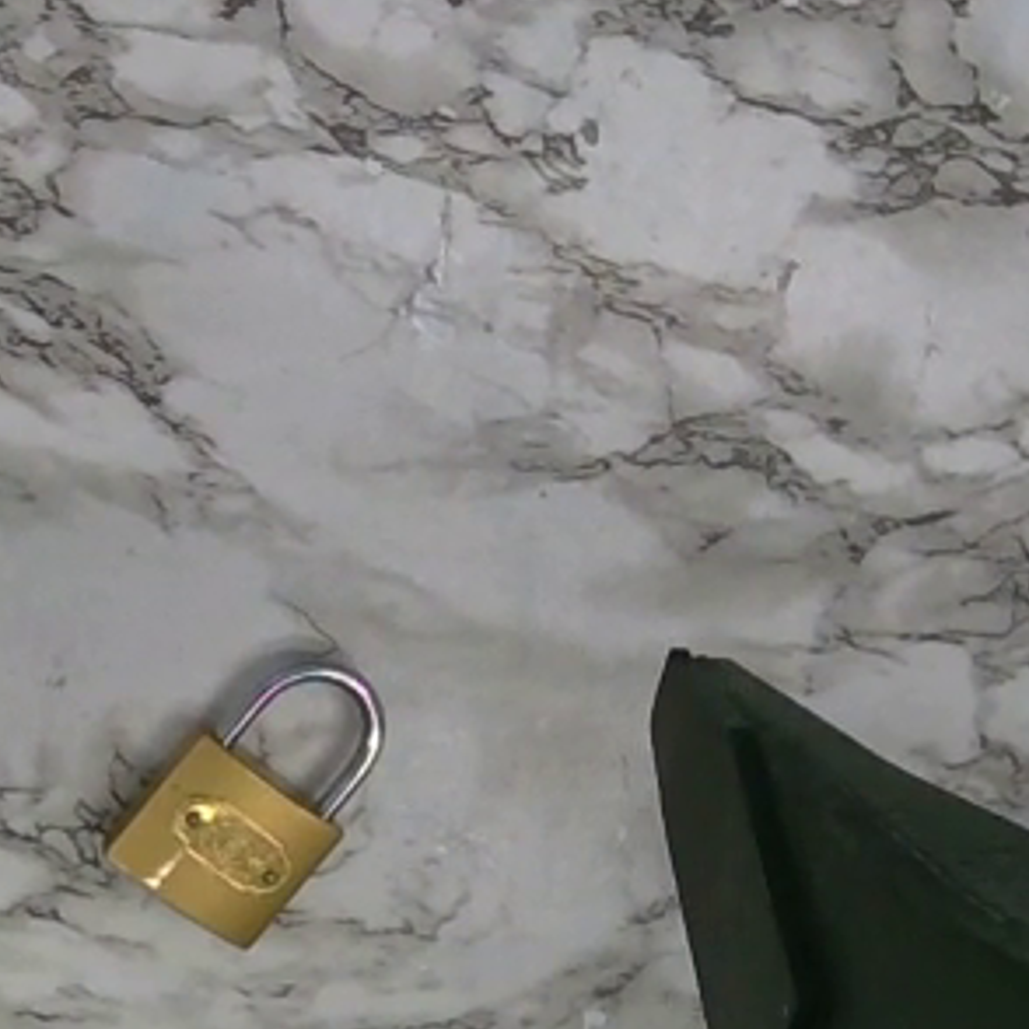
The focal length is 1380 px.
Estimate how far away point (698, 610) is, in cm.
29.3
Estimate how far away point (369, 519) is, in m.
0.272
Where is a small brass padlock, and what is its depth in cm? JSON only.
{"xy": [222, 845], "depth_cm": 26.5}
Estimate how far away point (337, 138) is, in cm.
25.6
